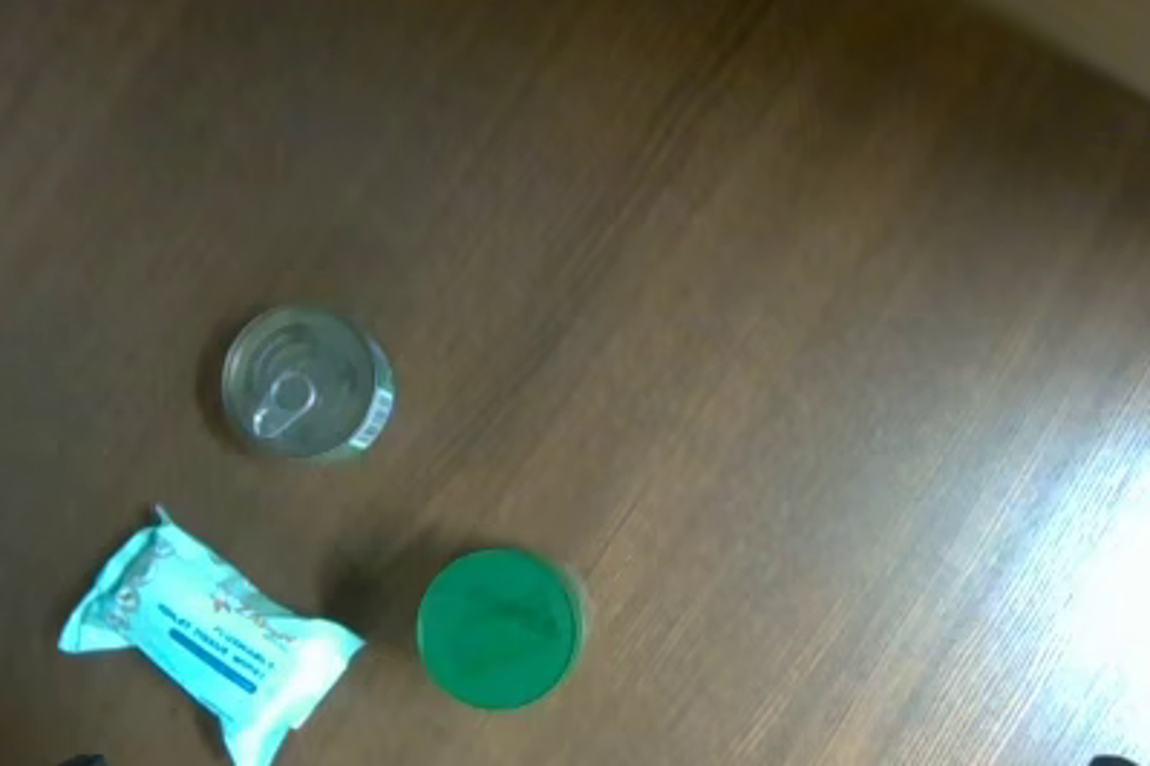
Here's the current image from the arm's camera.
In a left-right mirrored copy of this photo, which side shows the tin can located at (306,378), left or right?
Right

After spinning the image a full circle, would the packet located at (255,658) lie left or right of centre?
Left

